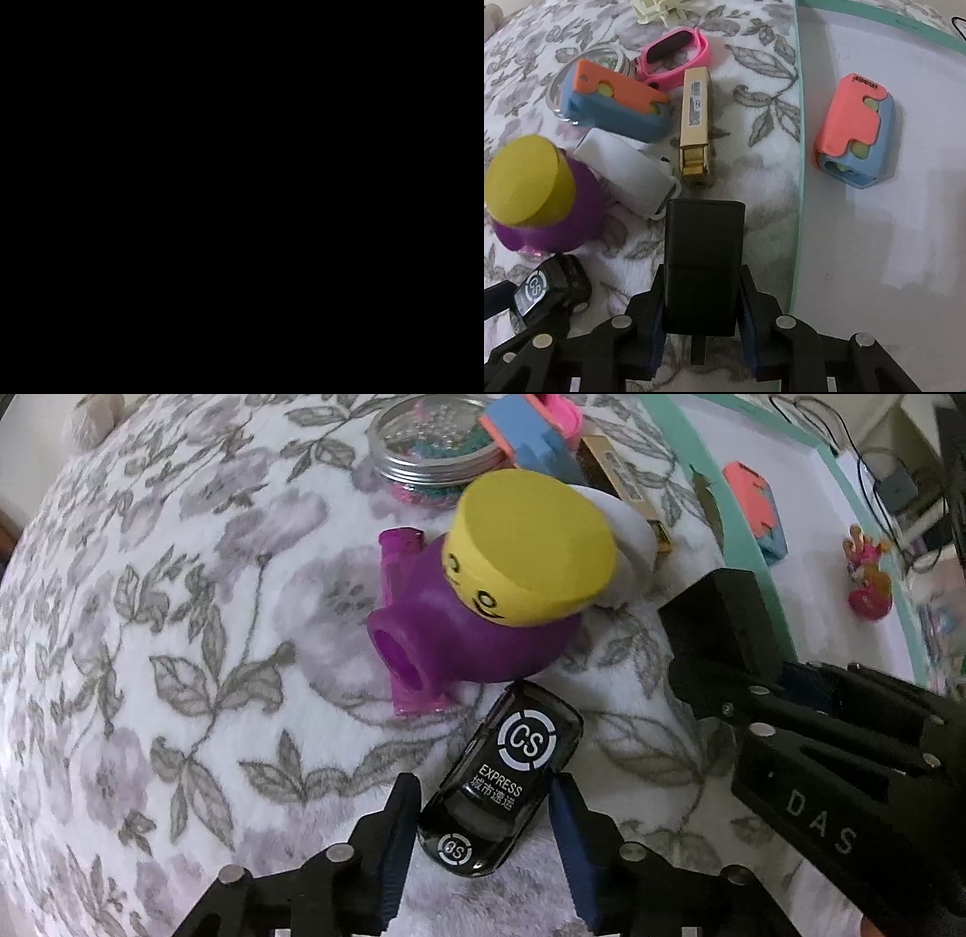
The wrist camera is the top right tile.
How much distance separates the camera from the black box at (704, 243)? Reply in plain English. By my estimate, the black box at (704, 243) is 9.2 centimeters from the camera.
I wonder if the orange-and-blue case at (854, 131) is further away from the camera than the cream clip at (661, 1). No.
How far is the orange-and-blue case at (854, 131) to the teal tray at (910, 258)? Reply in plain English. The teal tray at (910, 258) lies at a distance from the orange-and-blue case at (854, 131) of about 7.6 centimeters.
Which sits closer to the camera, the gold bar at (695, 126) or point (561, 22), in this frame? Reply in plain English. For the gold bar at (695, 126) versus point (561, 22), closer to the camera is the gold bar at (695, 126).
